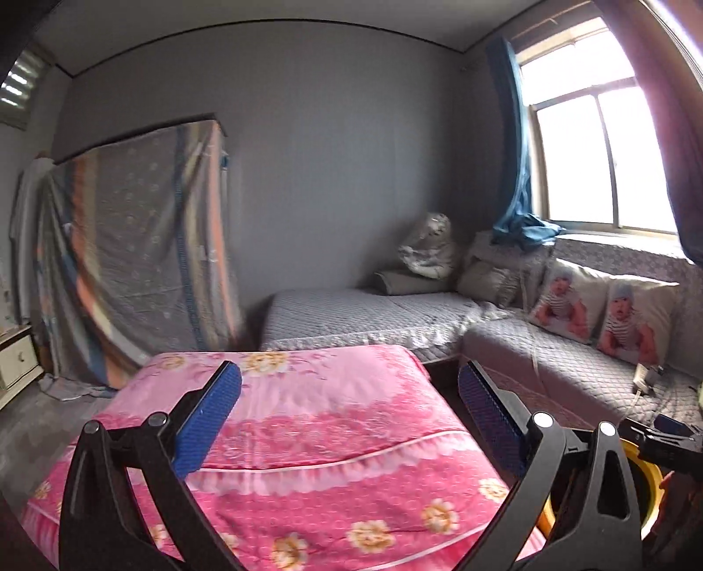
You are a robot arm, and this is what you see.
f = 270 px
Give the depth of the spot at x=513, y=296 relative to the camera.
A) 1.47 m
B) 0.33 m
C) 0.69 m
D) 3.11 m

A)

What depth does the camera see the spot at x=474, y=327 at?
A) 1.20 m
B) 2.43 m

A)

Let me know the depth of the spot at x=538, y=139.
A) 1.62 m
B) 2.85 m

A)

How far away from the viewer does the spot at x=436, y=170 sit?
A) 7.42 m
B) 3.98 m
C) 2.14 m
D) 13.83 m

C)

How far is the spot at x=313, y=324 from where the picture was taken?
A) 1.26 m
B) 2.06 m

A)

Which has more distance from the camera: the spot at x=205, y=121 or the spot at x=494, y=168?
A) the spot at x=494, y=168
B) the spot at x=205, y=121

A)

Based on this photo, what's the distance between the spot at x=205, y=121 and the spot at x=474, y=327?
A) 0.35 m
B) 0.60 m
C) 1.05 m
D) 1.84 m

D)

